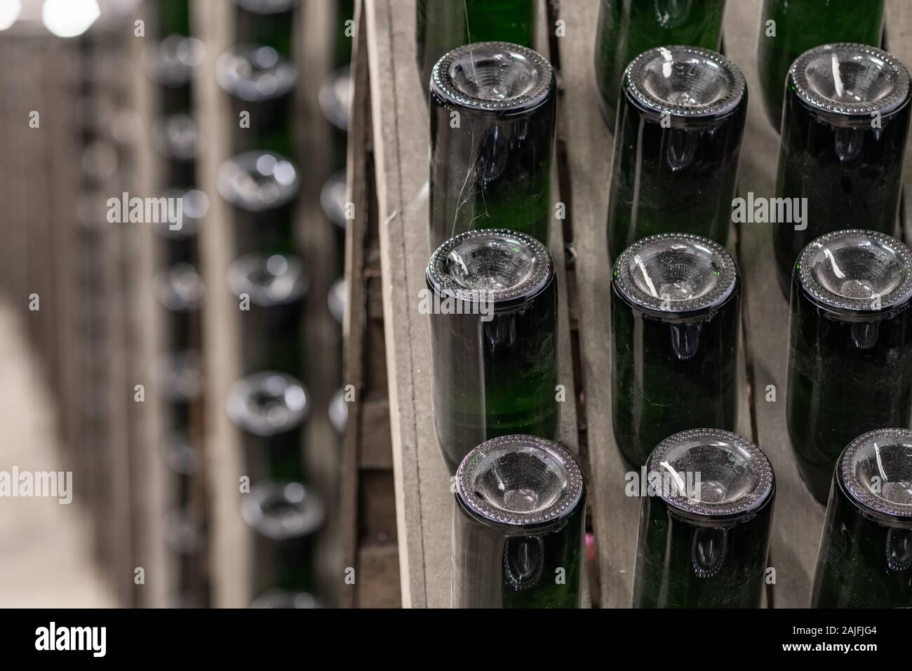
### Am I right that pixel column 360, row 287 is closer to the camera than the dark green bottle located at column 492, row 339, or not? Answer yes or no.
No

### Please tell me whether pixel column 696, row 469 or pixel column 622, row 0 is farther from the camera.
pixel column 622, row 0

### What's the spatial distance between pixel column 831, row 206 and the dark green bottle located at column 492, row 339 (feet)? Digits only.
0.9

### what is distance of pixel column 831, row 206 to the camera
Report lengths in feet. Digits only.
5.0

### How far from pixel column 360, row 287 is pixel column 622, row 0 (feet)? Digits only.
1.1

